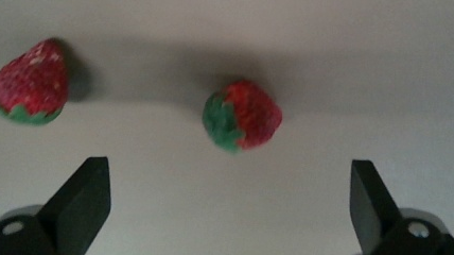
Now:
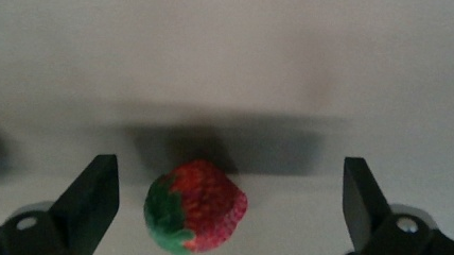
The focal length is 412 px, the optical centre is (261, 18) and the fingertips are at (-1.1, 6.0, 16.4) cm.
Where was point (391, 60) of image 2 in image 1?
out of view
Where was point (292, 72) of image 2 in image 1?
[319, 9]
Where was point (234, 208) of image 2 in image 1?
[273, 117]
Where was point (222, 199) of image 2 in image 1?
[264, 109]
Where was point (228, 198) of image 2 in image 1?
[268, 109]
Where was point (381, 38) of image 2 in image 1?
out of view
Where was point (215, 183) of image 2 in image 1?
[258, 97]
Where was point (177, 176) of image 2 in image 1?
[229, 92]
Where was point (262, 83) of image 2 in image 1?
[294, 18]
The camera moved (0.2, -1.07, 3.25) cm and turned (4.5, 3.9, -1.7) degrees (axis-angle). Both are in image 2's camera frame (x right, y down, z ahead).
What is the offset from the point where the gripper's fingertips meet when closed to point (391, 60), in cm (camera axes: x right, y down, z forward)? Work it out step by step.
Match in image 1: out of view, so can't triangulate
Estimated depth ≈ 14.8 cm
Right of the camera = (x - centre x) × depth / focal length = (391 - 261) × 14.8 / 412 = 4.7 cm
Down from the camera = (y - centre y) × depth / focal length = (60 - 18) × 14.8 / 412 = 1.5 cm
From the fingertips = (right, down, depth) - fingertips = (4.7, 1.5, 14.8) - (-1.1, 6.0, 16.4) = (5.8, -4.5, -1.6) cm
Would the fingertips close on that exact spot? no
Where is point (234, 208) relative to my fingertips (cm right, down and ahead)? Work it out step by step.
Match in image 1: (273, 117)
Lens distortion: small
Corrected for the turn = (273, 117) rotated by (-4.5, -3.9, 1.7) degrees = (241, 152)
Shift in y = 152 - 208 = -56 px
Pixels from centre = 152 - 18 = 134 px
Depth = (focal length × move down - pixels from centre × move ahead) / shift = (412 × (-1.07) - 134 × 3.25) / (-56) = (-440.84 - 435.5) / (-56) = -876.34 / (-56) = 15.6 cm
Right of the camera = (x - centre x) × depth / focal length = (234 - 261) × 15.6 / 412 = -1.0 cm
Down from the camera = (y - centre y) × depth / focal length = (208 - 18) × 15.6 / 412 = 7.2 cm
From the fingertips = (right, down, depth) - fingertips = (-1.0, 7.2, 15.6) - (-1.1, 6.0, 16.4) = (0.1, 1.2, -0.8) cm
Would the fingertips close on that exact spot? maybe
